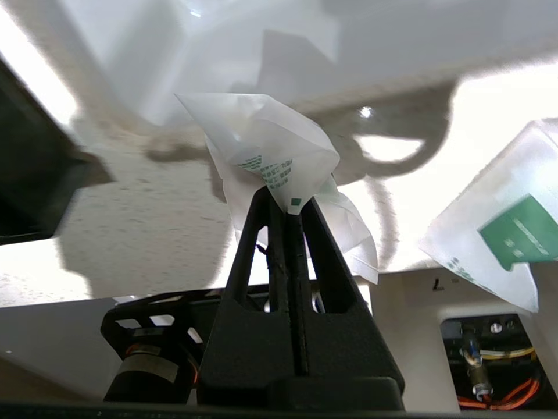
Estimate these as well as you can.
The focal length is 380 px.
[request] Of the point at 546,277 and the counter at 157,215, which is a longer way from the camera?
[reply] The point at 546,277
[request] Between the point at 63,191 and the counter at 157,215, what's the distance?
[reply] About 63 mm
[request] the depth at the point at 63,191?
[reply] About 166 mm
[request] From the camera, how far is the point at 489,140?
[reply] About 170 mm
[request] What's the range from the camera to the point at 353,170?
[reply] About 187 mm
